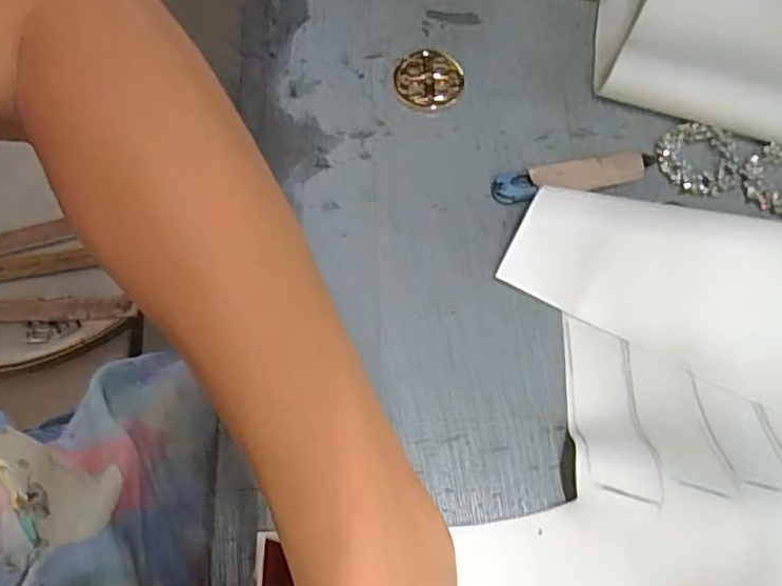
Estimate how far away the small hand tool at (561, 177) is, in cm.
38.1
